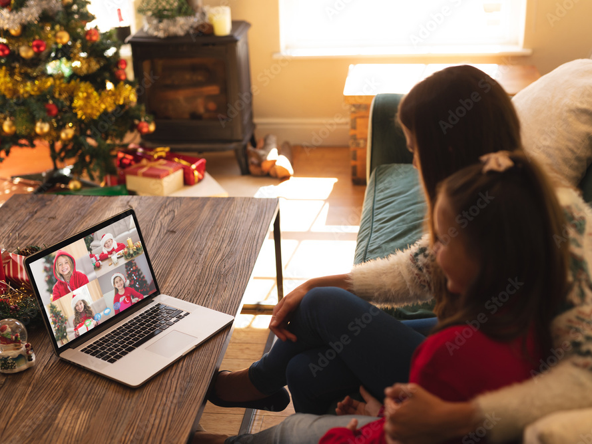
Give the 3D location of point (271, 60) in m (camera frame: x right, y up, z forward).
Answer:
(-0.16, 1.02, 3.61)

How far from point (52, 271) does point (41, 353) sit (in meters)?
0.17

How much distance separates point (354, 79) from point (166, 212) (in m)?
1.70

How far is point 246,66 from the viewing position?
3396 millimetres

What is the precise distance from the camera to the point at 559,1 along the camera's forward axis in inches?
127

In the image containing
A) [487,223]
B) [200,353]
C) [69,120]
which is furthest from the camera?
[69,120]

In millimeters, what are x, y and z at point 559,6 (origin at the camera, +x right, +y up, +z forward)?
(1478, 1209, 3227)

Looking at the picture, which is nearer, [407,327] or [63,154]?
[407,327]

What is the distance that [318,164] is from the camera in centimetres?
349

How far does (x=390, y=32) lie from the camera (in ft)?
11.6

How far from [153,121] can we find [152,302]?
206 cm

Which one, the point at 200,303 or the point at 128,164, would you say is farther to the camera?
the point at 128,164

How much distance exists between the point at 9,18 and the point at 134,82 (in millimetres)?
652

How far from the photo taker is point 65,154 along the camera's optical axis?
2935mm

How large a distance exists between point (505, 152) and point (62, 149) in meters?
2.57

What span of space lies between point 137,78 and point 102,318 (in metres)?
2.26

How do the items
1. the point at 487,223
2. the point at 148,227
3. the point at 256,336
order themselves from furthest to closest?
the point at 256,336 > the point at 148,227 > the point at 487,223

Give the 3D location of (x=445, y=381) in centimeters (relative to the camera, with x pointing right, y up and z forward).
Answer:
(21, -22, 80)

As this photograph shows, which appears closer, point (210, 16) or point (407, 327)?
point (407, 327)

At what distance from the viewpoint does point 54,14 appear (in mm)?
2617

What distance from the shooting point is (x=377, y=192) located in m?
2.07

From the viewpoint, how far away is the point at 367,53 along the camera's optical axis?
3475mm

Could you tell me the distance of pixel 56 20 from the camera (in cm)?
262
